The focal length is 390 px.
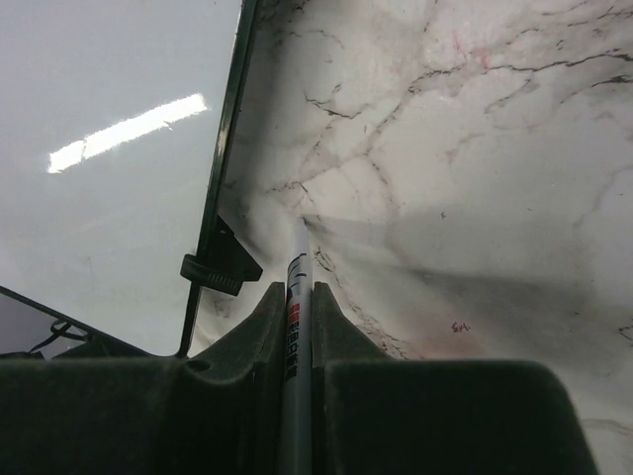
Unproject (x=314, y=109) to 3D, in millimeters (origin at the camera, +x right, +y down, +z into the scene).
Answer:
(-2, -55, 165)

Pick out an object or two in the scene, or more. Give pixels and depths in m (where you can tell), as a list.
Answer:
- small black knob (220,266): 0.194 m
- white marker (296,328)

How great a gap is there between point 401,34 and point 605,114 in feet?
0.22

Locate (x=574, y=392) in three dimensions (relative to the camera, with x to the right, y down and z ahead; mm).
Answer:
(84, 50, 126)

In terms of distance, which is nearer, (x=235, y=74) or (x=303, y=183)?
(x=235, y=74)

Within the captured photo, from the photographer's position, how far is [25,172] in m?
0.20

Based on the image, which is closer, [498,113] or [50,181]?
[498,113]

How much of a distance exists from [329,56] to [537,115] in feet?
0.26

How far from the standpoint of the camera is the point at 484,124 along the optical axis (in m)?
0.12

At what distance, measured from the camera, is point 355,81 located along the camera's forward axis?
147mm

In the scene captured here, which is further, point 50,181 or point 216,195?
point 50,181

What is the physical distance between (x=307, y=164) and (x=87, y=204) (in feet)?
0.38

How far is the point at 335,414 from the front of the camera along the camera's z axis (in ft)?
0.11

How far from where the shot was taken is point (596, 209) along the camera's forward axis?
10.7 centimetres

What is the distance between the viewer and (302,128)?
17.2 centimetres

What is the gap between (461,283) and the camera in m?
0.14

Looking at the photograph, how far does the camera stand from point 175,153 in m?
0.17

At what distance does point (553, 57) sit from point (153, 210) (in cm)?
16.9
